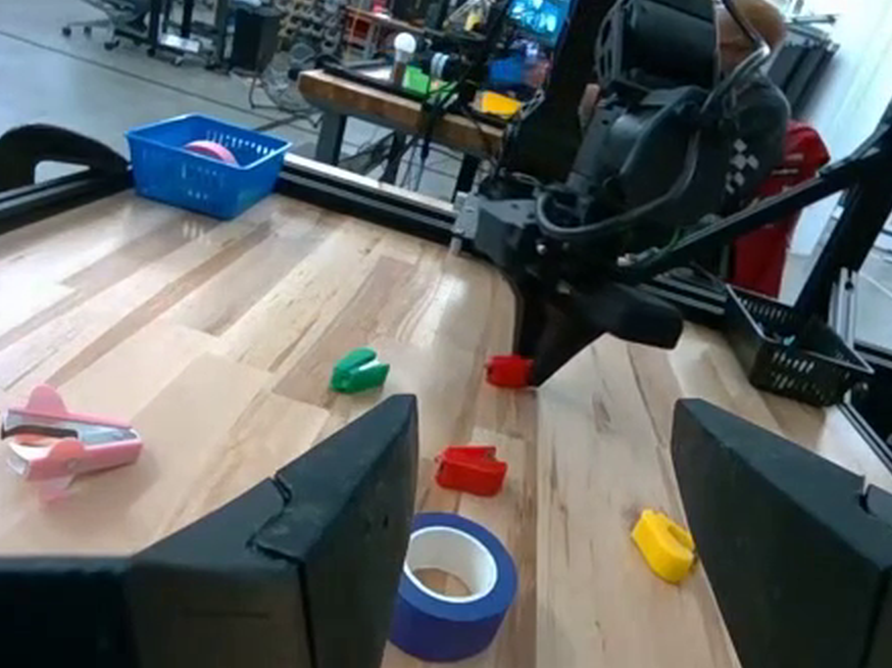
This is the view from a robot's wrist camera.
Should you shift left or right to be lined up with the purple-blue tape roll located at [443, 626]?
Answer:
With the gripper as reference, the purple-blue tape roll located at [443, 626] sits to the left.
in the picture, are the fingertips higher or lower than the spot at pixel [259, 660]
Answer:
The fingertips are higher in the picture.
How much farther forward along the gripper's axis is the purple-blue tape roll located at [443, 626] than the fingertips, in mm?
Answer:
The forward offset of the purple-blue tape roll located at [443, 626] from the gripper's fingertips along the gripper's pointing direction is 118 millimeters.
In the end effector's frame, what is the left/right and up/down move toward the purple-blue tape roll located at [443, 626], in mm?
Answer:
The in-plane displacement from the gripper axis to the purple-blue tape roll located at [443, 626] amounts to 31 millimeters to the left and 155 millimeters down.
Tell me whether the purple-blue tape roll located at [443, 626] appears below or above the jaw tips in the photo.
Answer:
In the photo, the purple-blue tape roll located at [443, 626] is below the jaw tips.
